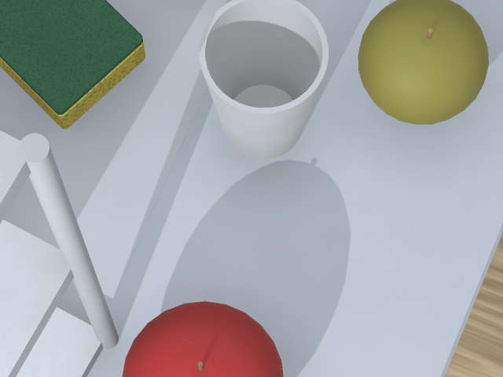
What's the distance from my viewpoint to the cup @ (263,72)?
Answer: I'd say 38.7 inches.
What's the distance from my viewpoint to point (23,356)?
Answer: I'd say 31.0 inches.
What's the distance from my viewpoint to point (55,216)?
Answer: I'd say 27.8 inches.
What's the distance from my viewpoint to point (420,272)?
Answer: I'd say 38.2 inches.
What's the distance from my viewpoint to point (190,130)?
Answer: I'd say 39.1 inches.
